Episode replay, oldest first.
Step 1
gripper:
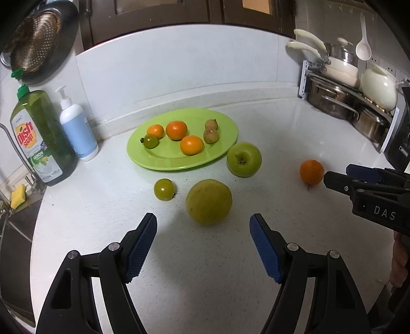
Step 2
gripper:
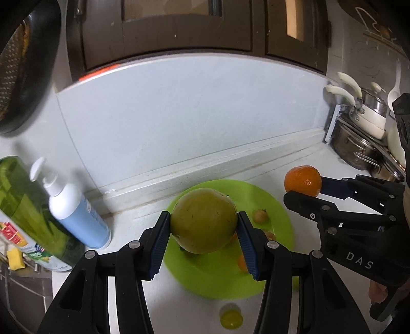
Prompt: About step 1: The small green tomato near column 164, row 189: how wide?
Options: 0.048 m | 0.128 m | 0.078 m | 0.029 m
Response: 0.029 m

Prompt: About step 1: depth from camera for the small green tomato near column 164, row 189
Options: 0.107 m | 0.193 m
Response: 0.193 m

